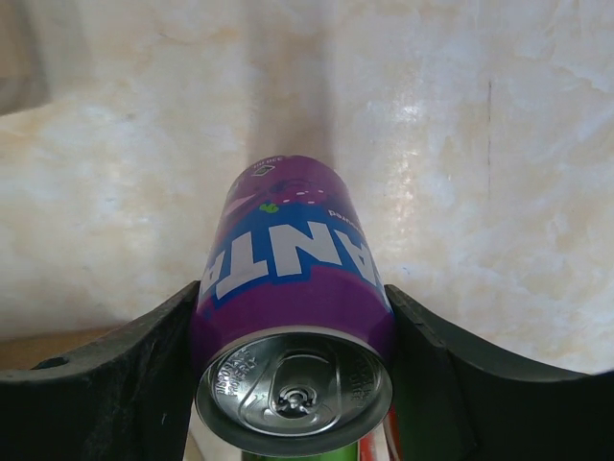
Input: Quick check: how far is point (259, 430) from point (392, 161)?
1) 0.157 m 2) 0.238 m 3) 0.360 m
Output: 1)
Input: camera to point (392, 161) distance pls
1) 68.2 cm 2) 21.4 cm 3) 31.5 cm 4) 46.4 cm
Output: 2)
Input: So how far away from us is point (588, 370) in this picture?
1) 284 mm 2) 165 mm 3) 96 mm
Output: 1)
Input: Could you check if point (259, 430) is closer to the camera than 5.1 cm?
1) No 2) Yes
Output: 1)
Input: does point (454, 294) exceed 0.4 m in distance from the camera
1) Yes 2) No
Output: 2)
